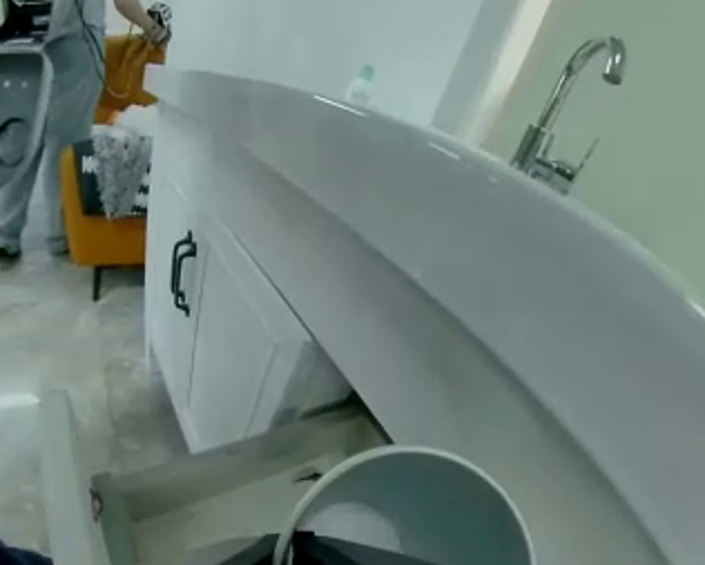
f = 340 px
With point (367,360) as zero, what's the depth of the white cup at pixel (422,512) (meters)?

-0.082

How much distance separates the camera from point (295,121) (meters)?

0.180

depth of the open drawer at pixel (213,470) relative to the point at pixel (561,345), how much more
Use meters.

0.117

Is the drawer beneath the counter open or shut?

Open

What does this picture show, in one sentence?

A gripper holds a pale, round, open-topped container beside a white counter with cabinets, with a metal faucet above and a person in the background.

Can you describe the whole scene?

A long white counter with white cabinets and a dark handle runs across the view, with a shiny curved faucet on the right and a small bottle standing farther back. In the foreground, a pale cup-like container is held near an open drawer. In the background on the left, a person in grey trousers stands by an orange armchair with a fluffy grey item and a black-and-white patterned item on it.

